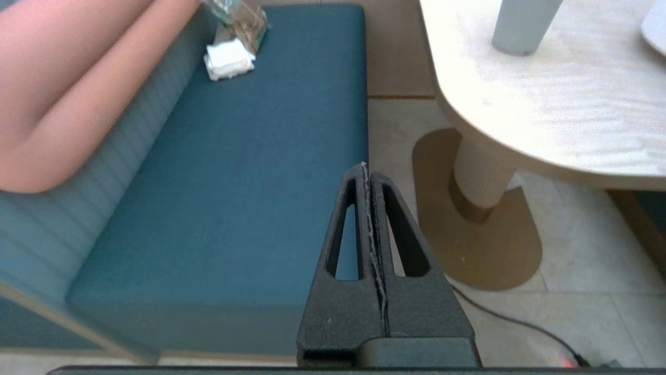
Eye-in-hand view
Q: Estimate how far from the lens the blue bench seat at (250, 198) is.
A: 655 mm
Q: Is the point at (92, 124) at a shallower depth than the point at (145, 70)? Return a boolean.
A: true
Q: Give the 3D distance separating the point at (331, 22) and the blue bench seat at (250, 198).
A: 772 mm
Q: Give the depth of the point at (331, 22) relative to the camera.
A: 1135 mm
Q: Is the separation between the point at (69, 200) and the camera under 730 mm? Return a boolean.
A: true
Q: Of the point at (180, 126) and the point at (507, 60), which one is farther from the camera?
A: the point at (180, 126)
